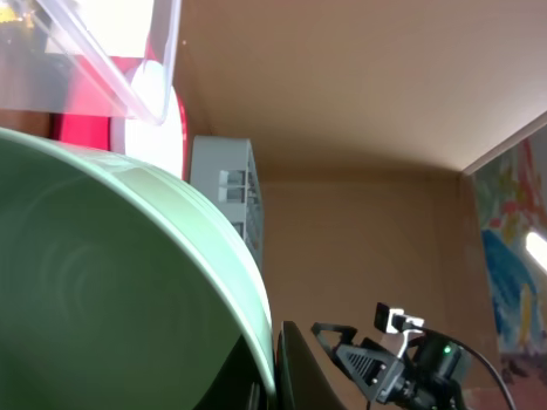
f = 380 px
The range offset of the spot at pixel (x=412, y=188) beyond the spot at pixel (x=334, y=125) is 12.0 inches.
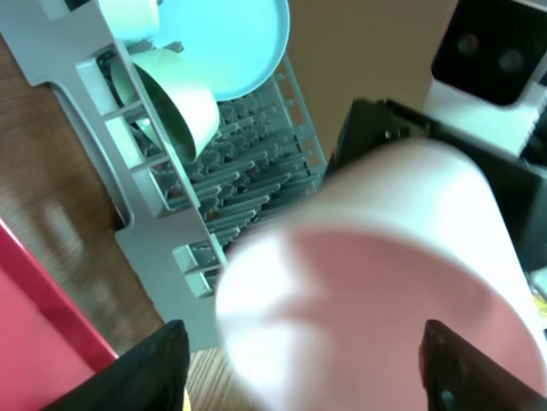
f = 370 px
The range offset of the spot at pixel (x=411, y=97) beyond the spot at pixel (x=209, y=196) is 9.6 inches.
